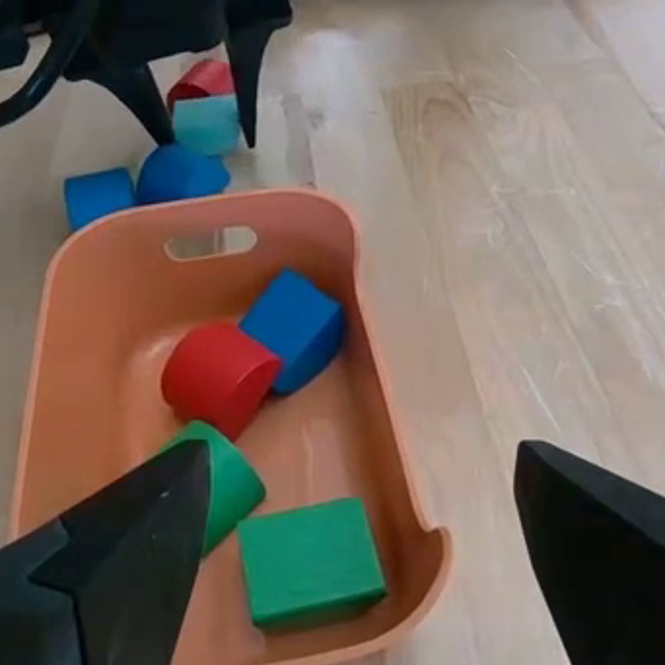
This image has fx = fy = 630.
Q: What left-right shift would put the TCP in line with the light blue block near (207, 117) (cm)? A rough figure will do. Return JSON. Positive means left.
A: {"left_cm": 6}
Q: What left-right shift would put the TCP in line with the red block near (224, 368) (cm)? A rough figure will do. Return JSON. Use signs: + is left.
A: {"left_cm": 4}
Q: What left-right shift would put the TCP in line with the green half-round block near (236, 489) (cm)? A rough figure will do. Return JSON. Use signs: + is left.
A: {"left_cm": 3}
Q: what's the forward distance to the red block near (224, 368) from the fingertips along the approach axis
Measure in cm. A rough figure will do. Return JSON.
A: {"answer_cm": 10}
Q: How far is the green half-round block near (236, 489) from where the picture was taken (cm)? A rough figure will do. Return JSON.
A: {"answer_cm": 20}
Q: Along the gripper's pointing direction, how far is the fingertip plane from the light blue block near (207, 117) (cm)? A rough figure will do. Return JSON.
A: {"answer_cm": 25}
